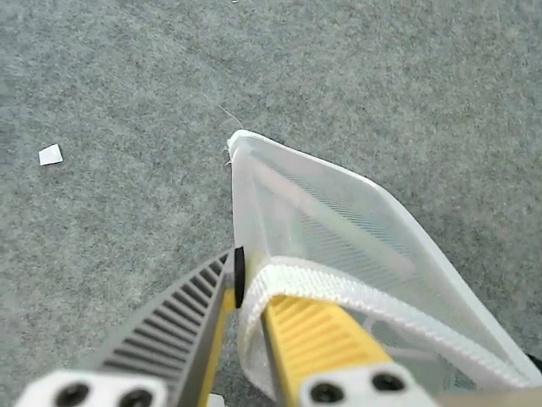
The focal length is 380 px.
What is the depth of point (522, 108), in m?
0.340
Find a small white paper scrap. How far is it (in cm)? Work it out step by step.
Location: (51, 153)
Edge pixels: (39, 157), (61, 152)
Size in pixels = √((61 - 39)² + (157 - 152)²) = 23 px
True size ≈ 1.5 cm
Distance from the camera = focal length × true size / size in pixels = 380 × 1.5 / 23 = 24.8 cm
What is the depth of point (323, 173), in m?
0.300
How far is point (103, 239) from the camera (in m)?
0.274
